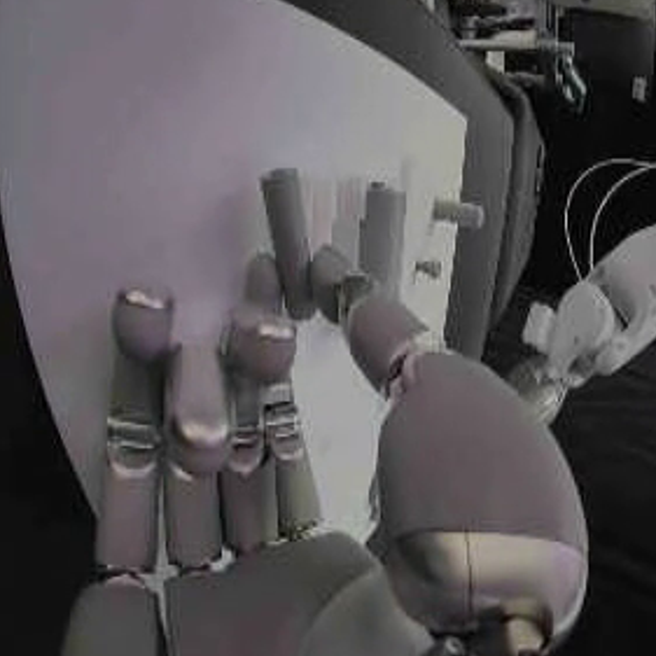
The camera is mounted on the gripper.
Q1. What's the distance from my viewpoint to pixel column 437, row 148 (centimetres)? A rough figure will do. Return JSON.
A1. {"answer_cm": 26}

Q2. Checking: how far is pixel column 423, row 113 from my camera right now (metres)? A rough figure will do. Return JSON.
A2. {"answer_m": 0.22}

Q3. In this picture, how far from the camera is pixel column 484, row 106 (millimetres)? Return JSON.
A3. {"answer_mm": 374}

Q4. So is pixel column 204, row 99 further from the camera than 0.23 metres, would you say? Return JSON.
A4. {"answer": false}

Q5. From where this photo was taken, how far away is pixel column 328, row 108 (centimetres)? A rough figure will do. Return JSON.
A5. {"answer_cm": 15}

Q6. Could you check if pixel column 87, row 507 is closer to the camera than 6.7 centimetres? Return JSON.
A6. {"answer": false}

